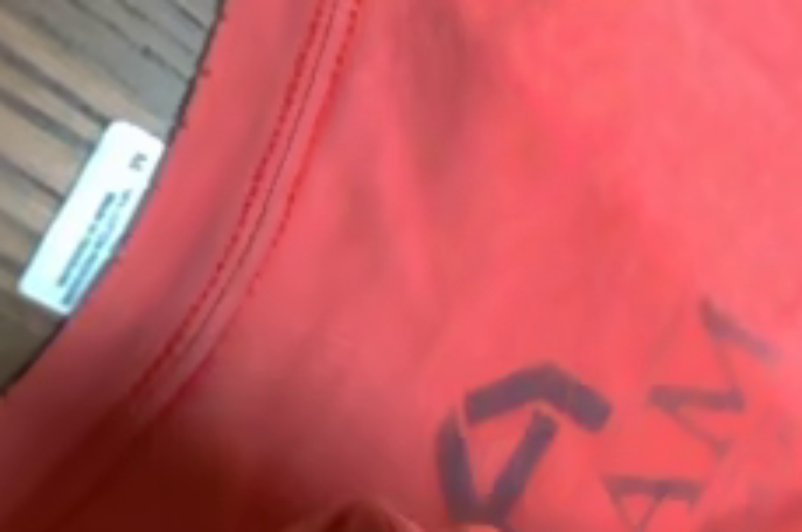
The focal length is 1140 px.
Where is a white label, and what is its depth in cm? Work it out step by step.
Pixel: (89, 225)
Opposite edges: (42, 306), (145, 131)
Apparent span = sqrt((145 - 42)**2 + (306 - 131)**2) = 203 px
Actual span ~ 3.3 cm
Depth = focal length * actual span / apparent span = 1140 * 3.3 / 203 = 18.5 cm
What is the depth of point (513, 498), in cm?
21.5
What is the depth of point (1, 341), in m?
0.183
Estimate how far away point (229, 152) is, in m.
0.191
